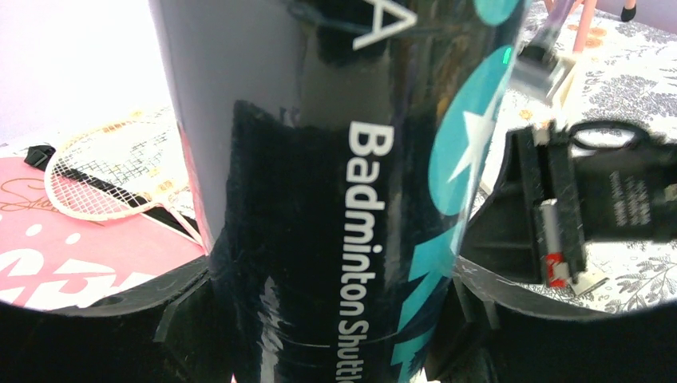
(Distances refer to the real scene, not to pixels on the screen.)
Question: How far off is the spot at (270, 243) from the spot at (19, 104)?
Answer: Best guess: 69.9 centimetres.

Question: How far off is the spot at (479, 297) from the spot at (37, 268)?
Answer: Best guess: 48.4 centimetres.

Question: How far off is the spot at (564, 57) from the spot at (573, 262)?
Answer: Best guess: 12.7 centimetres.

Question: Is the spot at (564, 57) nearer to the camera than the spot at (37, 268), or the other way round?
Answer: The spot at (564, 57), by the look of it.

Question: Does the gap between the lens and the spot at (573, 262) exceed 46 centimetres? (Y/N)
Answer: N

